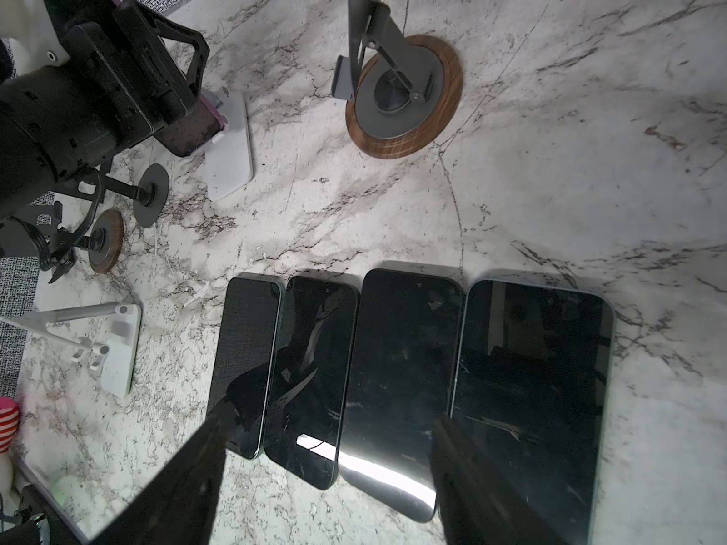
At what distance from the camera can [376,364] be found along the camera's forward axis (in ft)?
0.735

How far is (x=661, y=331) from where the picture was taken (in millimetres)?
176

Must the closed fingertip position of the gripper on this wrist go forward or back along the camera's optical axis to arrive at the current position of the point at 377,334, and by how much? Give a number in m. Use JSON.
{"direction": "forward", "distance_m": 0.131}

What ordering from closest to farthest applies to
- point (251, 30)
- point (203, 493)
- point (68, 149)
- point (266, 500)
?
point (203, 493) → point (68, 149) → point (266, 500) → point (251, 30)

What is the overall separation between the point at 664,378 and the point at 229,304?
30.6cm

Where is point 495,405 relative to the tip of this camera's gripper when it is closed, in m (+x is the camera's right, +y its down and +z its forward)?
(0.088, 0.025, 0.097)

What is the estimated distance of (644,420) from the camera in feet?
0.573

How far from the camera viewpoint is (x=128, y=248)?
0.397 meters

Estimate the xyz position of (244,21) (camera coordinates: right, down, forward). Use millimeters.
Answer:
(-145, -286, 345)

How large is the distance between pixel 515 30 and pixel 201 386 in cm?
39.3

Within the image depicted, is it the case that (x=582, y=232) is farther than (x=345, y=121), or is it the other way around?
(x=345, y=121)

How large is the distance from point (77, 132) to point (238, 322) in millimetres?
182

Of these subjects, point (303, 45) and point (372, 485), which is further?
point (303, 45)

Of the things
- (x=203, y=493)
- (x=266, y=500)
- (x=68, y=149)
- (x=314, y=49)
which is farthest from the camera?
(x=314, y=49)

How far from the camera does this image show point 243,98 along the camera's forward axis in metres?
0.326

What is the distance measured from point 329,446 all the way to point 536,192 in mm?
217

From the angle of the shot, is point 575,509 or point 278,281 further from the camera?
point 278,281

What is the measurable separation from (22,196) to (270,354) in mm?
194

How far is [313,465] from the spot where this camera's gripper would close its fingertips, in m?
0.170

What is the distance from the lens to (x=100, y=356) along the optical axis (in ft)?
1.071

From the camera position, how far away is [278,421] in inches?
10.00

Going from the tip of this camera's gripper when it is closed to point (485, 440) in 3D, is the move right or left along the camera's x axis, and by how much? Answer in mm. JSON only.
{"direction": "right", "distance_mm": 83}

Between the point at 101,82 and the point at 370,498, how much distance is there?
12.89 inches

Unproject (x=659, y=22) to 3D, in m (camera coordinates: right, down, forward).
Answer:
(0.164, -0.131, 0.189)

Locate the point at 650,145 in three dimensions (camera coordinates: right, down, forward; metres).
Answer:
(0.154, -0.065, 0.185)

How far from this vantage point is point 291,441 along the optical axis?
9.69 inches

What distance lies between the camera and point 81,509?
37.0cm
